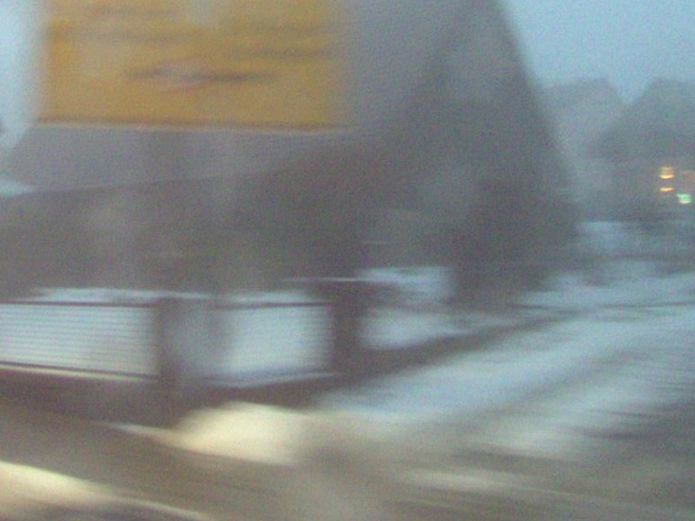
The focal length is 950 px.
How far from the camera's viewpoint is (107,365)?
354 inches

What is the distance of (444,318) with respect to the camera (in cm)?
1174

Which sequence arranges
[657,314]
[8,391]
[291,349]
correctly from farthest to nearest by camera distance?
[657,314]
[291,349]
[8,391]

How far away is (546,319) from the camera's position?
1216 centimetres

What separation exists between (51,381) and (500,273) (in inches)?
235

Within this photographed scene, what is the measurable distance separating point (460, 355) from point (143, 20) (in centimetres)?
911

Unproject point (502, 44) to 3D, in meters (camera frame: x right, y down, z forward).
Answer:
(0.51, -0.71, 3.34)

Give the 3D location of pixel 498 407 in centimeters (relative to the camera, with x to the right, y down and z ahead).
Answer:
(127, 126, 867)

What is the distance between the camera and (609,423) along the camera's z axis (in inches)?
306

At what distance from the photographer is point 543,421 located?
26.3ft

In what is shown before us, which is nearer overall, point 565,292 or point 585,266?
point 565,292

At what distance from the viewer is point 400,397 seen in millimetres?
9246

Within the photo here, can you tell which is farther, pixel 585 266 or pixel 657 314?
pixel 585 266

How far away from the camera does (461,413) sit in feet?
27.9

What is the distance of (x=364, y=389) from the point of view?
917 centimetres

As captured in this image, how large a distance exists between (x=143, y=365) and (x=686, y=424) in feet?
15.2

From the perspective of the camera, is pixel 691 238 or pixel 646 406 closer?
pixel 646 406

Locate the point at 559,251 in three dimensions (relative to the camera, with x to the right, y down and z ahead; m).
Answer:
(2.91, -0.13, 14.15)

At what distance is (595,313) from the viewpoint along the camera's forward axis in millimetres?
12770

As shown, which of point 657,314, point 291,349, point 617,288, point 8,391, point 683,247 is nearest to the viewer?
point 8,391

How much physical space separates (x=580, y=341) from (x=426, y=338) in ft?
7.03

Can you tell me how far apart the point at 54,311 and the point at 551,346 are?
708 centimetres

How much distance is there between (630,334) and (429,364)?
9.70ft
